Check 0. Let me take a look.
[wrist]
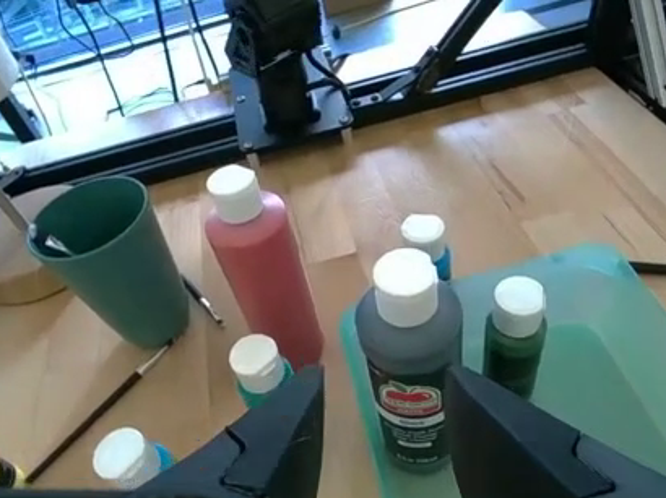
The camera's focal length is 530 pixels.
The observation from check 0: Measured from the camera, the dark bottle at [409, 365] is 23.4 centimeters away.
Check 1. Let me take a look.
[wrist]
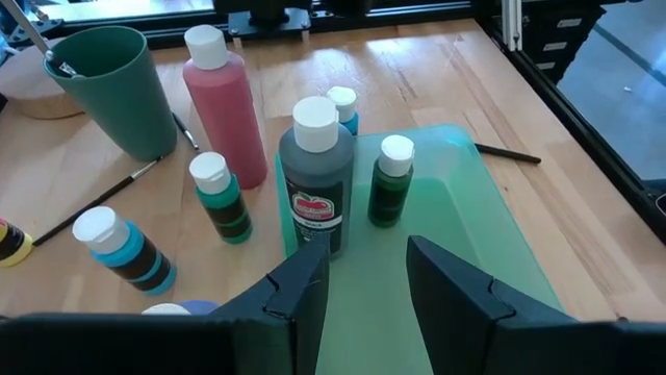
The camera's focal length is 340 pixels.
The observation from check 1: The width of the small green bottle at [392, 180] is 3.2 centimeters.
